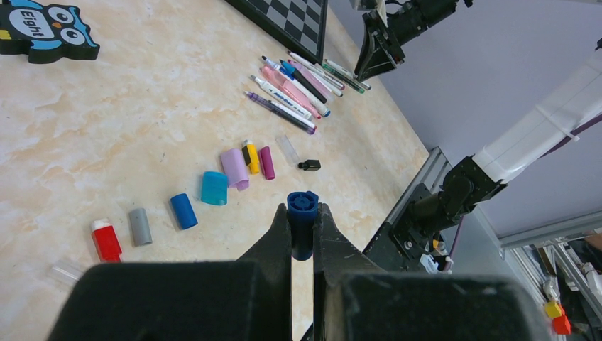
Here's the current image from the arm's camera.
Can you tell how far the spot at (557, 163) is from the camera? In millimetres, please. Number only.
672

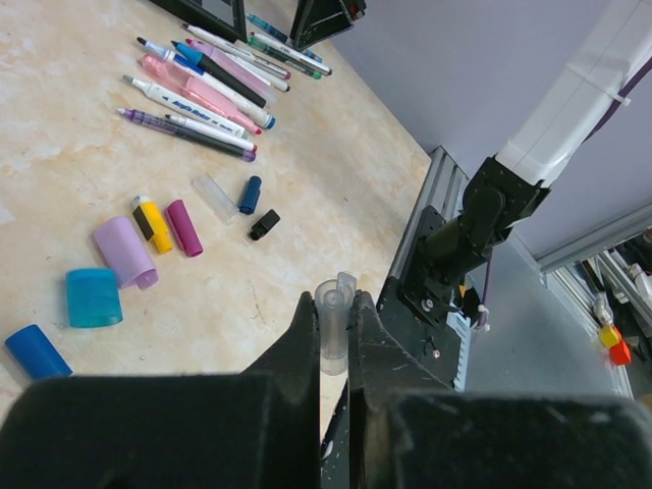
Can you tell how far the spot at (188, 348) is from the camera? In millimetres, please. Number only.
280

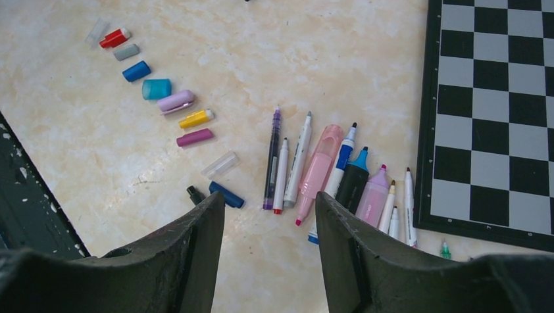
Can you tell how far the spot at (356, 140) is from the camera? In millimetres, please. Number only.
322

